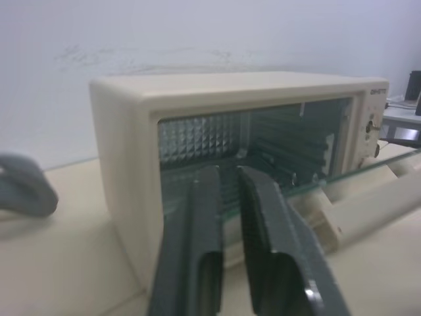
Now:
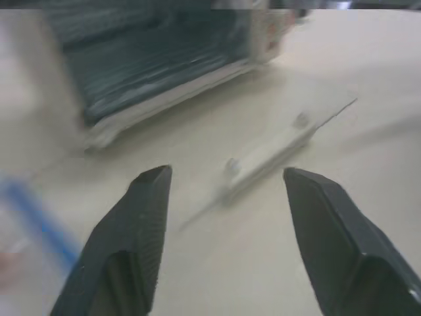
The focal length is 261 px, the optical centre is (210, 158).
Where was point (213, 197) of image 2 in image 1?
out of view
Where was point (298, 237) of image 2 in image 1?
on the gripper
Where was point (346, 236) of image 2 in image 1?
on the gripper
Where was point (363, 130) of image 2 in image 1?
out of view
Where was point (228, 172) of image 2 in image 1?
out of view
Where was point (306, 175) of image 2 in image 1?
on the gripper
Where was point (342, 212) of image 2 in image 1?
on the gripper
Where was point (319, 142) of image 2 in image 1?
out of view
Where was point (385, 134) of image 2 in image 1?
out of view
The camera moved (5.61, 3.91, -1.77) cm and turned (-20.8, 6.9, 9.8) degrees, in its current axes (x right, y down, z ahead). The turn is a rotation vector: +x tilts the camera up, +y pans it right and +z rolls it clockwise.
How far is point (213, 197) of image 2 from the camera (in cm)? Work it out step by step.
Match in image 1: out of view, so can't triangulate
Estimated depth ≈ 23.1 cm
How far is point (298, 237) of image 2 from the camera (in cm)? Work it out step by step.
Match in image 1: it moves with the camera, so can't triangulate
Estimated depth ≈ 8.5 cm
